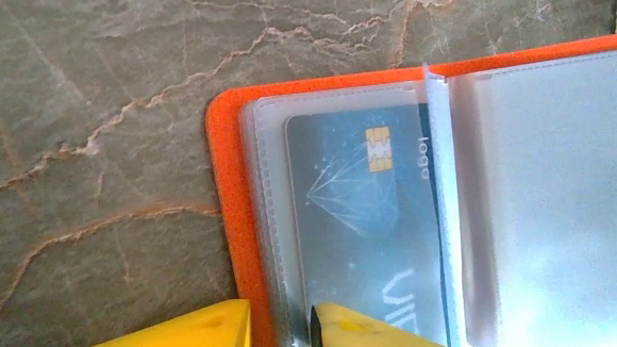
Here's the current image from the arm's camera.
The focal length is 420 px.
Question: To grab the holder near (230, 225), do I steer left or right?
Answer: left

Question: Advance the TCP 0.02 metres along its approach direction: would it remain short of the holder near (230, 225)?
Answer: no

